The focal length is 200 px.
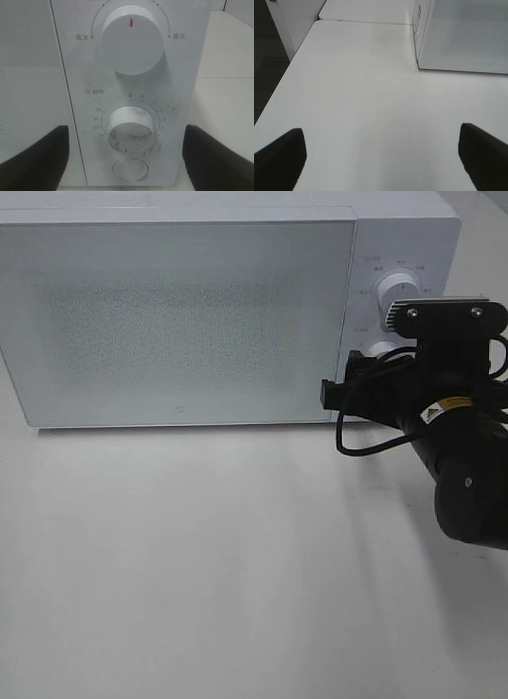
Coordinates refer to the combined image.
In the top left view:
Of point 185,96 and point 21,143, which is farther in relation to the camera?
point 21,143

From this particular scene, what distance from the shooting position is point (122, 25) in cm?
10.8

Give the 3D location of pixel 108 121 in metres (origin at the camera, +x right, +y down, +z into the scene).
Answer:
(-0.016, 0.028, 0.165)

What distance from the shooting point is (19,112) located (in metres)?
0.164

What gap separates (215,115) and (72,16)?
0.302m

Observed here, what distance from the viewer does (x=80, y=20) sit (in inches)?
4.81

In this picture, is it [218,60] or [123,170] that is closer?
[123,170]

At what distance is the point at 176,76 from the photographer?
0.464 ft

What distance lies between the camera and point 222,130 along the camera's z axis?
313 mm

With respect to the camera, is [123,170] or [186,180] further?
[186,180]

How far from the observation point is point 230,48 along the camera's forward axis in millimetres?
581

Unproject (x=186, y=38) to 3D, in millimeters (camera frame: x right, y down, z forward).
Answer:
(38, -32, 127)

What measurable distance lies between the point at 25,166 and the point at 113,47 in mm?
72

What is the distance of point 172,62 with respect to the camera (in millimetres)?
136

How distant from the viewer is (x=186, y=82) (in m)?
0.145

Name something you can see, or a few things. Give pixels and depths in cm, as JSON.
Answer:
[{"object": "round button", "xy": [130, 169], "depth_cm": 20.2}]

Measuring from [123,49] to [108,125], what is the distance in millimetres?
71
